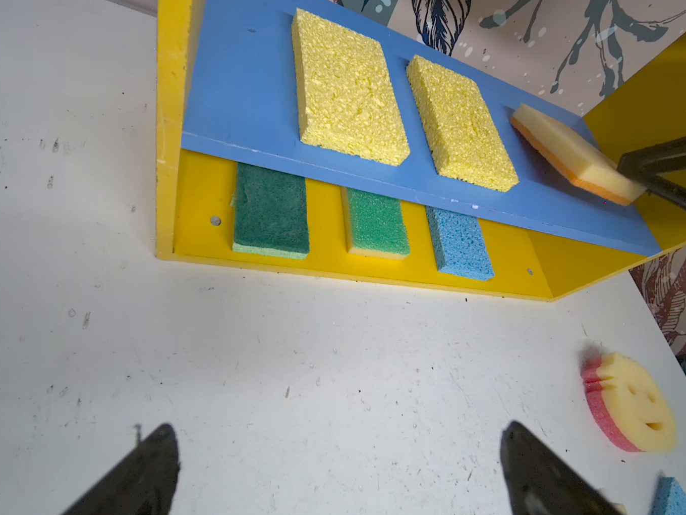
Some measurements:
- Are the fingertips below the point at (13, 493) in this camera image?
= no
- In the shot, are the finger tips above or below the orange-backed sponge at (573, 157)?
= below
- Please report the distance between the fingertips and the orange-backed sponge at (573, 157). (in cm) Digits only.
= 30.9
